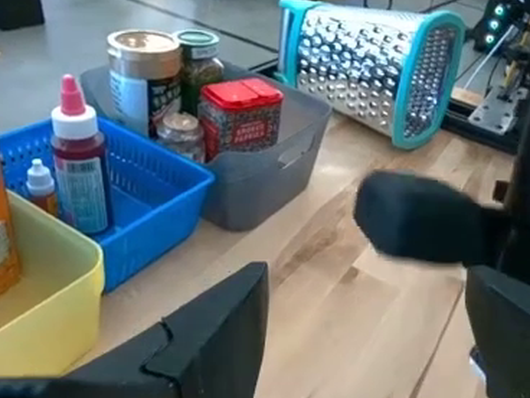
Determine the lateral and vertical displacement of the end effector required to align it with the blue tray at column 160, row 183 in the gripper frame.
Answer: left: 146 mm / down: 61 mm
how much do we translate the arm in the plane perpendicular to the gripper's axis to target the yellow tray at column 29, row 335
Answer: left: 155 mm / down: 82 mm
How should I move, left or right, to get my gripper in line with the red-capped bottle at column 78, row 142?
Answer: left
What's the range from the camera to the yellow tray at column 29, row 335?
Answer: 224 mm
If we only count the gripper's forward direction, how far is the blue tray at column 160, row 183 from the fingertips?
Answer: 265 mm
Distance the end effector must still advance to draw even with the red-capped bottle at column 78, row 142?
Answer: 213 mm
